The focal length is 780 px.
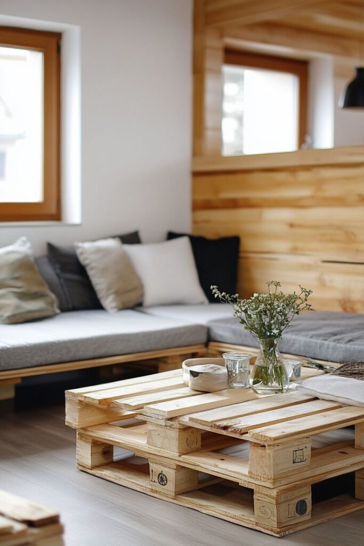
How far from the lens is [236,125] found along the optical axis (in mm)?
6113

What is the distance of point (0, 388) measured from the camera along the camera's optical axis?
4027mm

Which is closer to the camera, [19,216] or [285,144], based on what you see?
[19,216]

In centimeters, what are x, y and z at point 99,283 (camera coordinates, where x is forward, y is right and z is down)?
(451, -48, 6)

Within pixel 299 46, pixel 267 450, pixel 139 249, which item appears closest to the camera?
pixel 267 450

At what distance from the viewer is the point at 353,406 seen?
2.78 metres

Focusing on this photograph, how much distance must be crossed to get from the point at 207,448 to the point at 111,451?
410 millimetres

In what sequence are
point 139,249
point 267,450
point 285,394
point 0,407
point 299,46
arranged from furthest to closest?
point 299,46 → point 139,249 → point 0,407 → point 285,394 → point 267,450

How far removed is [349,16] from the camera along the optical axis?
6.04 meters

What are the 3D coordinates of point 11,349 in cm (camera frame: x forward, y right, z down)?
(348, -76, 34)

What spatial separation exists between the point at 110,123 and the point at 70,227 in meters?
0.72

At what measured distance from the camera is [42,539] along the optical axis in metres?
1.70

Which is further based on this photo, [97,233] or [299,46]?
[299,46]

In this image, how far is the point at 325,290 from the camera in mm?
4551

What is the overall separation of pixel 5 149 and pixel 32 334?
158 centimetres

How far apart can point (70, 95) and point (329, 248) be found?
1.88 meters

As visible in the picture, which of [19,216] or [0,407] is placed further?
[19,216]

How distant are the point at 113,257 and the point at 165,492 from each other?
2075 millimetres

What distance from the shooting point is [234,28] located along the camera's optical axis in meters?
5.47

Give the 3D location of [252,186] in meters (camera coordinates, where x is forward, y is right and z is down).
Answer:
(4.96, 0.45, -0.55)

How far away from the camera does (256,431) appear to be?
7.96ft

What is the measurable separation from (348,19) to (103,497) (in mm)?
4609

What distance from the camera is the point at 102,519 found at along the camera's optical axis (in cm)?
251
